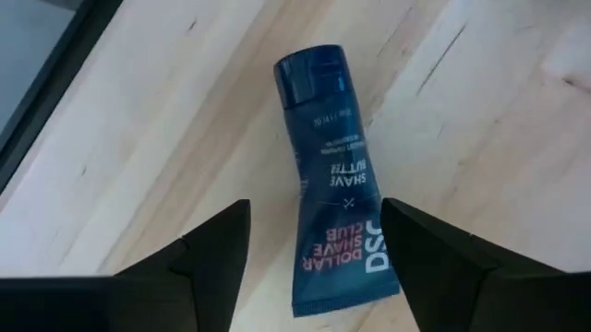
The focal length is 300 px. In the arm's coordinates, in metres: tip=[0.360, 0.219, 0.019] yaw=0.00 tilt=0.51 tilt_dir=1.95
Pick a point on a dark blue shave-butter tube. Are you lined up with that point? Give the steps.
Dark blue shave-butter tube: at (334, 184)
Spot straight below the gripper: (323, 215)
Gap right in the image ≈ 0.004 m
Gap up in the image ≈ 0.012 m
Image right, in the arm's axes = (cos(yaw), sin(yaw)) = (cos(0.00), sin(0.00)) = (1.000, 0.000)
Image up, in the arm's axes = (-sin(yaw), cos(yaw)) = (0.000, 1.000)
Move = gap right · image right + gap up · image up = 0.004 · (1.000, 0.000) + 0.012 · (0.000, 1.000) = (0.004, 0.012) m
Target = tip + move = (0.360, 0.219) + (0.004, 0.012) = (0.364, 0.231) m
Distance to move = √(0.004² + 0.012²) = 0.013 m
Lined up (within 0.02 m)? 0.013 < 0.02, so yes
